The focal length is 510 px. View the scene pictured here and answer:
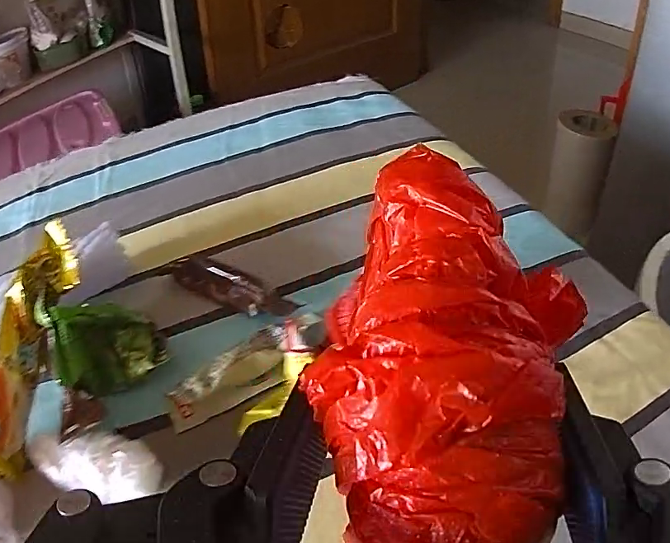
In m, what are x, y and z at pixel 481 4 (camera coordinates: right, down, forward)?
(0.781, -1.528, 2.514)

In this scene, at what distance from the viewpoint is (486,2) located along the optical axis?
2575 millimetres

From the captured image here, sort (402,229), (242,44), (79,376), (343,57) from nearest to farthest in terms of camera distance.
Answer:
1. (402,229)
2. (79,376)
3. (242,44)
4. (343,57)

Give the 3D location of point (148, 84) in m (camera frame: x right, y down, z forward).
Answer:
(-0.530, -0.494, 1.262)

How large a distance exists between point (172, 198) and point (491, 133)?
4.015ft

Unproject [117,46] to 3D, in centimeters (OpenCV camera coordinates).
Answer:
(-57.6, -54.5, 111.2)

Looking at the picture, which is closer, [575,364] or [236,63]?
[575,364]

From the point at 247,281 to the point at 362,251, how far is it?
0.236 feet

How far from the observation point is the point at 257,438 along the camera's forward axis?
0.298 ft

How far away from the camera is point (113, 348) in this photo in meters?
0.230

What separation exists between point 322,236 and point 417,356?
0.222 metres

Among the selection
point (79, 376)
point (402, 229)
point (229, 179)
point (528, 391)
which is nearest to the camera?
point (528, 391)

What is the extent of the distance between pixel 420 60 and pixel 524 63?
48.9 cm

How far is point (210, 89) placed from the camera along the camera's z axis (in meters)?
1.217

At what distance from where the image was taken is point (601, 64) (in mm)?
1821

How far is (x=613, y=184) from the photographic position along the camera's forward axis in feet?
2.443

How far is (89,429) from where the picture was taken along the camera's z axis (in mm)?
195

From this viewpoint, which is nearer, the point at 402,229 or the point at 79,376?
the point at 402,229

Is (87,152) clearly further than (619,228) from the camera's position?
No

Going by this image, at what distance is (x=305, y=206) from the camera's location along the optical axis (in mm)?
326

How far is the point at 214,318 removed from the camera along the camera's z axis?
0.863 ft

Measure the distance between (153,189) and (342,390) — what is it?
31.7cm
